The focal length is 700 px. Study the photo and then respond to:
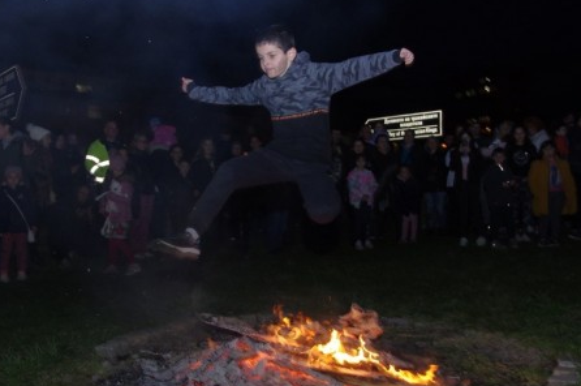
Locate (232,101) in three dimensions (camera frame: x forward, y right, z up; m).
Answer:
(4.93, -0.41, 0.65)

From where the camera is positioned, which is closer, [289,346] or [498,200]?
[289,346]

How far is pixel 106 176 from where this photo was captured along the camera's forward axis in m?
9.13

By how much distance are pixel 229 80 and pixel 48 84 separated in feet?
42.1

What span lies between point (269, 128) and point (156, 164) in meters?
7.77

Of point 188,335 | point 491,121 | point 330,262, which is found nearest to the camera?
point 188,335

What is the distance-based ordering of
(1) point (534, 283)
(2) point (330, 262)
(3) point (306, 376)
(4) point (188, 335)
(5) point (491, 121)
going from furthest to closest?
1. (5) point (491, 121)
2. (2) point (330, 262)
3. (1) point (534, 283)
4. (4) point (188, 335)
5. (3) point (306, 376)

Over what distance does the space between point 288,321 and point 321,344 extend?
62 cm

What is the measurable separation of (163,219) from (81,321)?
4568mm

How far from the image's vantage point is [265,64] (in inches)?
176

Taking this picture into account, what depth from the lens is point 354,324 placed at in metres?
5.10

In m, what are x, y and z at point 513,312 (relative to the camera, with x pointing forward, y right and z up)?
(6.24, 1.97, -1.05)

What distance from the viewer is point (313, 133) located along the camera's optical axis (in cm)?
466

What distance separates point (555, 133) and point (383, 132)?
273cm

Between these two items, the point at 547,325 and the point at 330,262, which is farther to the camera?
the point at 330,262

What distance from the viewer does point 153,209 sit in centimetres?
1004

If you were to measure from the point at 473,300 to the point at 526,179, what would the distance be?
441 centimetres

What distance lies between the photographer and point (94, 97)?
2083 centimetres

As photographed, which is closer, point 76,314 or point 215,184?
point 215,184

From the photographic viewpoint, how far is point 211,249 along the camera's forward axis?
10.3 metres

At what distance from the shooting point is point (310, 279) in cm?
811

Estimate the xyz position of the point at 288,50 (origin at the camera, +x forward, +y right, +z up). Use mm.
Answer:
(4485, -14, 915)

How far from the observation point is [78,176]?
952 cm
